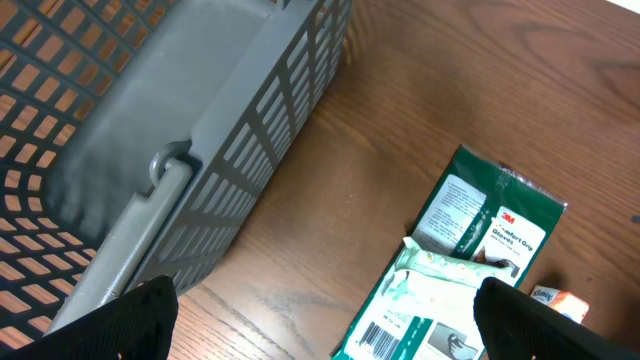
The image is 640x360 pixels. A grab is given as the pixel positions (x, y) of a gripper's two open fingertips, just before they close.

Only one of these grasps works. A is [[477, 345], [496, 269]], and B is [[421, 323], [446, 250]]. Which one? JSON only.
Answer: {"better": "B", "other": "finger_hits_object"}

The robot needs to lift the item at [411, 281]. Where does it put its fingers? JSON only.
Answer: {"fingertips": [[437, 331], [457, 250]]}

